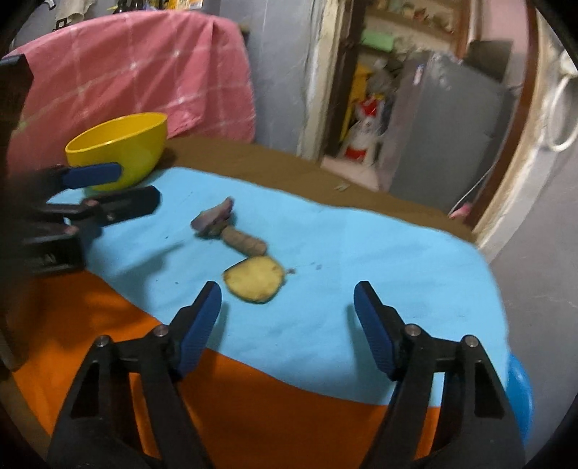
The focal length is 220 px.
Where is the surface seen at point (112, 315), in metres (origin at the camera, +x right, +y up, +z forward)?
(-0.106, -0.052, 0.098)

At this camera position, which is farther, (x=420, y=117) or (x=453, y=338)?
(x=420, y=117)

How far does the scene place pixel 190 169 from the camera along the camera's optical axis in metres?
0.226

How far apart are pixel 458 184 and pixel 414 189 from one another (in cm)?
24.1

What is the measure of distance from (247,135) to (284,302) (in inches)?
22.36

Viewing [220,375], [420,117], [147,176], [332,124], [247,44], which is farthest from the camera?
[332,124]

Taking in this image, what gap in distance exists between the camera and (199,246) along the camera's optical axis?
15.5cm

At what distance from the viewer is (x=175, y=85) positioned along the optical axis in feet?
1.080

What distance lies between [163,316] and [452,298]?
0.607ft

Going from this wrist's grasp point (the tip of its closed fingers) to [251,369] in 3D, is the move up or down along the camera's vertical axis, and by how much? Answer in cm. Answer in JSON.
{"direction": "down", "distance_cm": 3.4}

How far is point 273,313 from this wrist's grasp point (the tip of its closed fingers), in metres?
0.016

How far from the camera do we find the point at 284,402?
83 millimetres

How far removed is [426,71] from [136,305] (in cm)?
107.1

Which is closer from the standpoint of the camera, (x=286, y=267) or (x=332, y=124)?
(x=286, y=267)

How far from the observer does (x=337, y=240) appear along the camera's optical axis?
0.550 feet

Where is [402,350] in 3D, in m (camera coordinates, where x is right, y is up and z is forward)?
(0.043, -0.045, 0.065)

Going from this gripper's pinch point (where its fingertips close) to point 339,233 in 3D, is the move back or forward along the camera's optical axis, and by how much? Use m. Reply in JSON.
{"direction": "forward", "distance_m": 0.042}

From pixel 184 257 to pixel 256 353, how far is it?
3.26 inches

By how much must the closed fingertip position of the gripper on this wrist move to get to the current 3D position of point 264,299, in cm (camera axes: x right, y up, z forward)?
(-1.4, -0.6, 0.0)

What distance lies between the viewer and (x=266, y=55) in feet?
1.631

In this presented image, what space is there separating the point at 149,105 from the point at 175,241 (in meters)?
0.321

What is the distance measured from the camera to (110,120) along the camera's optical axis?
0.238 m

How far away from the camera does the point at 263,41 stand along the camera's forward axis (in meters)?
0.467

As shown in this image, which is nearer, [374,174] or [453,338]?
[453,338]

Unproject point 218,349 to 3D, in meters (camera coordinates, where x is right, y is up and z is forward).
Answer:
(-0.036, -0.064, 0.102)

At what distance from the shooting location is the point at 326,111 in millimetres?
604

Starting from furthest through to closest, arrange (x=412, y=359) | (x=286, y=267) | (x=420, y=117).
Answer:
(x=420, y=117), (x=286, y=267), (x=412, y=359)
